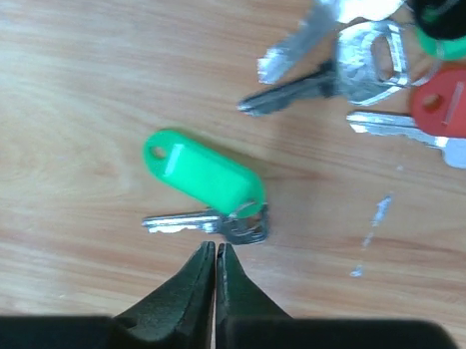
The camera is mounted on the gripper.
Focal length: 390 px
the green-tagged key seen at <190, 167>_width	0.8 inches.
depth at the green-tagged key seen at <190, 167>	5.6 inches.
the green-tagged key seen at <190, 167> actual length	1.9 inches.
